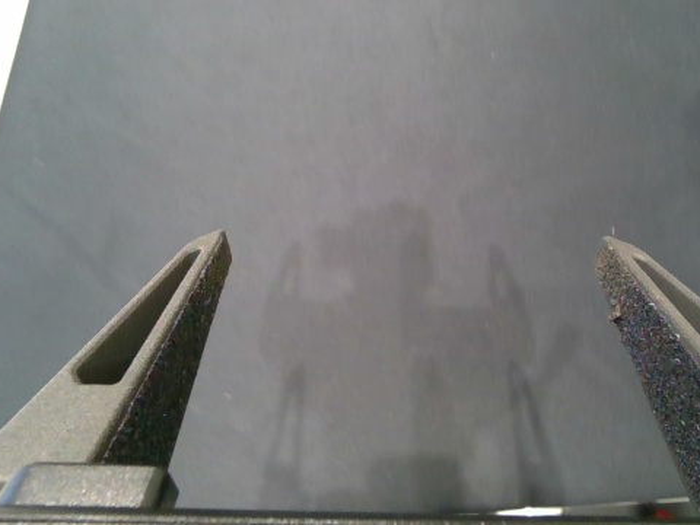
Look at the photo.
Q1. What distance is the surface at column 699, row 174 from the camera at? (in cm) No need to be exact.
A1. 25

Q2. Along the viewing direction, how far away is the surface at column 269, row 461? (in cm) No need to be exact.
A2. 22

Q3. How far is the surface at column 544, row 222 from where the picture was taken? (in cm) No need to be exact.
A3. 25

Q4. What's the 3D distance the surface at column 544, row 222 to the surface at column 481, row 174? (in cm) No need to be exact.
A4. 4

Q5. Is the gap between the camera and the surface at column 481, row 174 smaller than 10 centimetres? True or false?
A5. false

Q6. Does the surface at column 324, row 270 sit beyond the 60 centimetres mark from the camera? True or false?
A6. false

